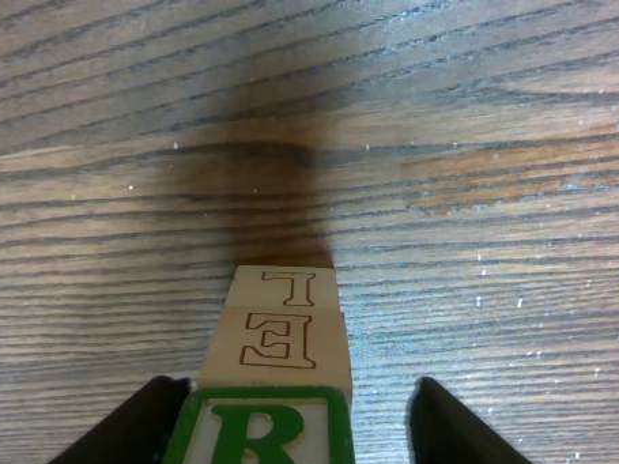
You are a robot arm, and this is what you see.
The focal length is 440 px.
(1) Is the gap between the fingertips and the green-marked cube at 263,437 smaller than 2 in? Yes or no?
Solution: Yes.
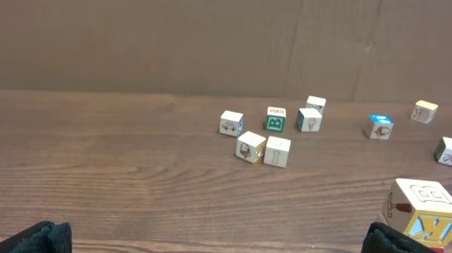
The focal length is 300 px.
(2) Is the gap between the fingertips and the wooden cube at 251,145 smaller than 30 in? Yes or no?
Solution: Yes.
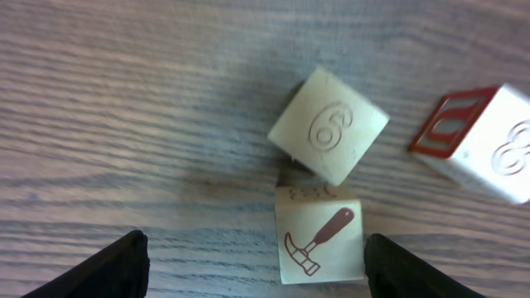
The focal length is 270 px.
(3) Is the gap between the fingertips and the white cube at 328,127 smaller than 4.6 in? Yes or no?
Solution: Yes.
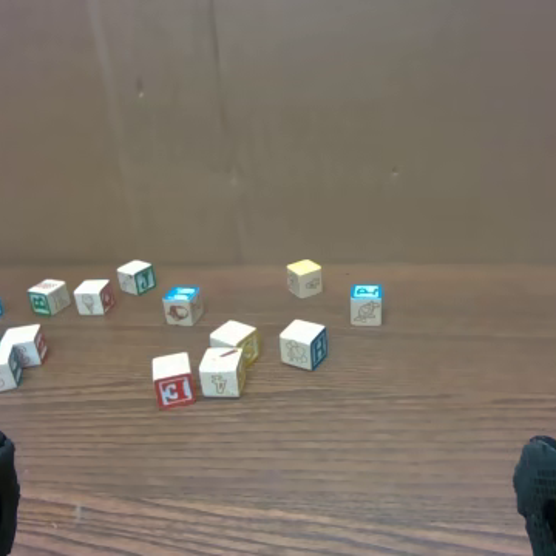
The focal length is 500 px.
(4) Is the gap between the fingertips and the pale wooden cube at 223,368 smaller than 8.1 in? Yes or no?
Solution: No.
